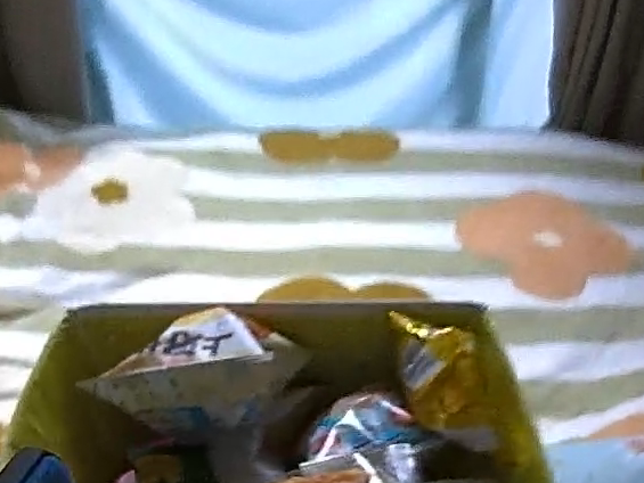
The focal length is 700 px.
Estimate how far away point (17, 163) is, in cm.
123.6
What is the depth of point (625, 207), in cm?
121.6
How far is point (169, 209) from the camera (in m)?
1.128
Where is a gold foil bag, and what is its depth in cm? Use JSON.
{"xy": [441, 369], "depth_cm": 41.8}
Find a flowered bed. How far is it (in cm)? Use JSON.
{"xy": [259, 232], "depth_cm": 110.6}
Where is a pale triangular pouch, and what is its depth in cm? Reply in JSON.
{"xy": [196, 363], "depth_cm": 37.5}
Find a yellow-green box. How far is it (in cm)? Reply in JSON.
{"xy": [521, 472], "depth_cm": 40.0}
